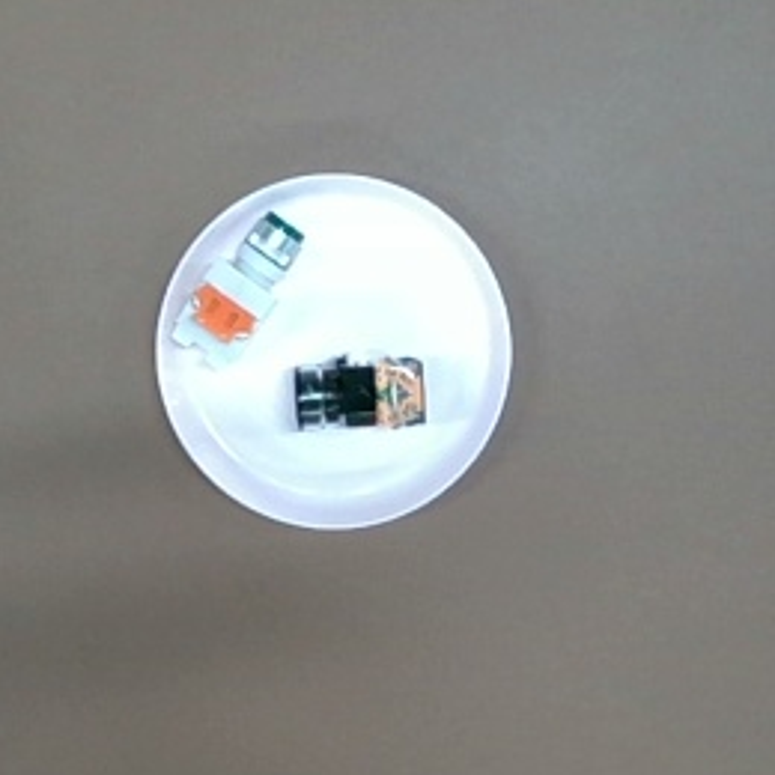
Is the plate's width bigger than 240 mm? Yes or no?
No.
